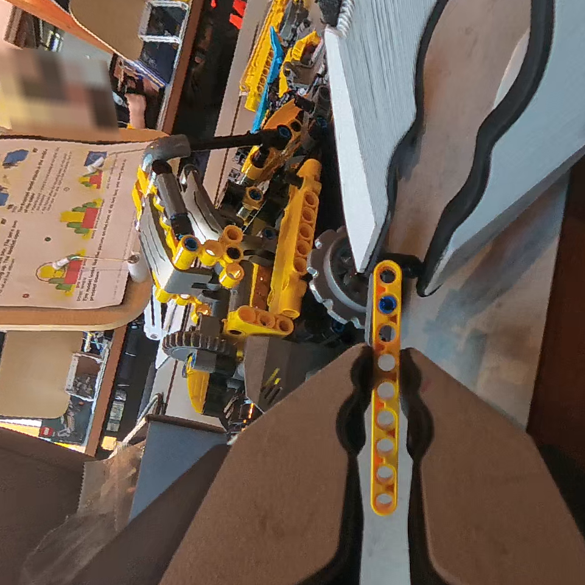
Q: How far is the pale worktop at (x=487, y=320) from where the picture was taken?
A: 5.7 inches or so.
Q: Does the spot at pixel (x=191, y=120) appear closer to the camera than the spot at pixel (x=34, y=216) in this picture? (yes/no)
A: No.
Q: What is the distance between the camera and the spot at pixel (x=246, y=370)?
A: It's roughly 7.8 inches from the lens.
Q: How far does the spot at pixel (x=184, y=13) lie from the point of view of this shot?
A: Around 88.0 inches.
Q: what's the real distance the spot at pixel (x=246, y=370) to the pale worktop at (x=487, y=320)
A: Straight line: 3.8 inches.
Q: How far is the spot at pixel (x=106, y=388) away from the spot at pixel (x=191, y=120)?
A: Roughly 41.5 inches.
